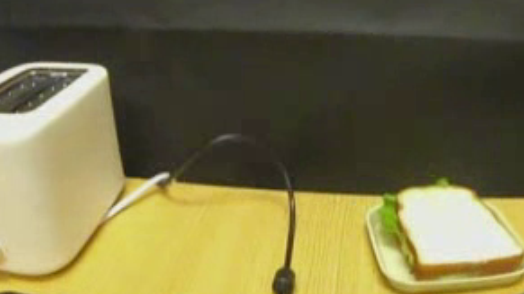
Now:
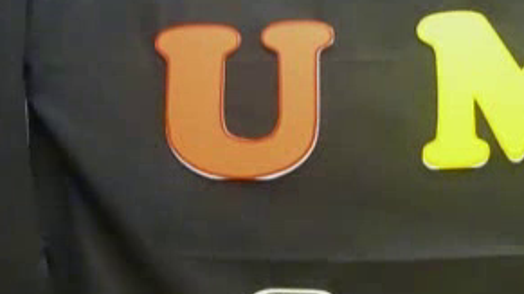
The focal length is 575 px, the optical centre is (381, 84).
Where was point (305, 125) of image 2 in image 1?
out of view
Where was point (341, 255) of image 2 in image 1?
[143, 20]
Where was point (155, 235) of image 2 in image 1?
out of view
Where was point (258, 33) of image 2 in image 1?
out of view
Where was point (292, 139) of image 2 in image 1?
out of view
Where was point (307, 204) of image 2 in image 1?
out of view
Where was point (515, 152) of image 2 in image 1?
out of view
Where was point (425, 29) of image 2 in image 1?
out of view
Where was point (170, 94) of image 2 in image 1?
out of view
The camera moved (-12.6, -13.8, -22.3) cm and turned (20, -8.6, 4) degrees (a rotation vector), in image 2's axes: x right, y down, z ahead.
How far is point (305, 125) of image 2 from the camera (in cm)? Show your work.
In image 1: out of view, so can't triangulate
Depth by eye ≈ 94.2 cm
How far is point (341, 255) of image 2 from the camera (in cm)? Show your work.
In image 1: (143, 20)
Lens distortion: too large to triangulate
Depth by eye ≈ 91.6 cm
